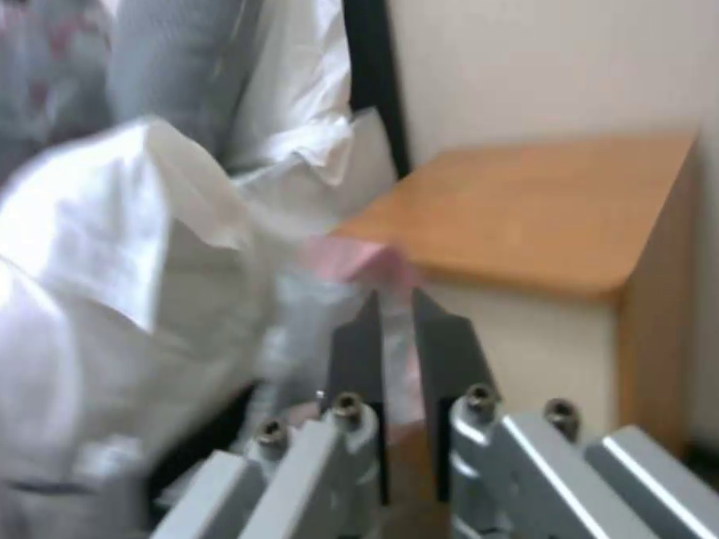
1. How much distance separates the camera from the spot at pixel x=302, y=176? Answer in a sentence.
From where the picture was taken, the spot at pixel x=302, y=176 is about 64.2 centimeters away.
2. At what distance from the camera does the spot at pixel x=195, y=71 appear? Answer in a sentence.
The camera is separated from the spot at pixel x=195, y=71 by 60.3 centimeters.
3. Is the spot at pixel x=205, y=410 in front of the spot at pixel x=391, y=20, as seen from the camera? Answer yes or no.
yes
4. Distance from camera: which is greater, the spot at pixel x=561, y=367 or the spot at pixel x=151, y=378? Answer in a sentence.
Looking at the spot at pixel x=561, y=367 and the spot at pixel x=151, y=378, the one further back is the spot at pixel x=151, y=378.
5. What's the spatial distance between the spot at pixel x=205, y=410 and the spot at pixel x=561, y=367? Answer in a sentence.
The 3D distance between the spot at pixel x=205, y=410 and the spot at pixel x=561, y=367 comes to 41.5 centimeters.
